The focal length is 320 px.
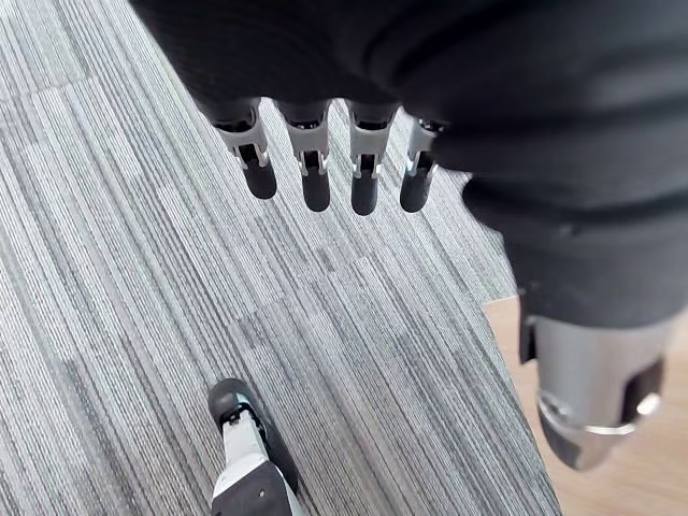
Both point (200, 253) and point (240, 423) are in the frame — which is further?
point (200, 253)

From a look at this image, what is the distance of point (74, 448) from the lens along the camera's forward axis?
41.9 centimetres

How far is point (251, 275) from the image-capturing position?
20.87 inches

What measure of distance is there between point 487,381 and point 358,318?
26.2 cm

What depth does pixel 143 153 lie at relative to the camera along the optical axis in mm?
534

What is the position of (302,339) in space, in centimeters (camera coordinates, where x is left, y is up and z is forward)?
(8.3, -11.5, 52.6)

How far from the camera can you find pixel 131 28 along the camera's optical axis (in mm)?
580

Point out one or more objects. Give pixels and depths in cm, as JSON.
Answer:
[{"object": "grey carpet", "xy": [161, 323], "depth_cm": 48.1}]

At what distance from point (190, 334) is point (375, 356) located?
0.291 meters

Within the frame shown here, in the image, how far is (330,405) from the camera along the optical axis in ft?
1.679

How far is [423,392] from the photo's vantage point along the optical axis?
0.554 metres

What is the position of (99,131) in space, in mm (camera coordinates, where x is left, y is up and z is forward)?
(409, 218, 524)

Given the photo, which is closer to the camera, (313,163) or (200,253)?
(313,163)

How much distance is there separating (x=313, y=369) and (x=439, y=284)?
10.89 inches

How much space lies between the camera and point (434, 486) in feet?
1.708

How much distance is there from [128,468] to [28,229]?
1.193ft

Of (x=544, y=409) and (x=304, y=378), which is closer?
(x=544, y=409)

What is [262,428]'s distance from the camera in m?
0.472
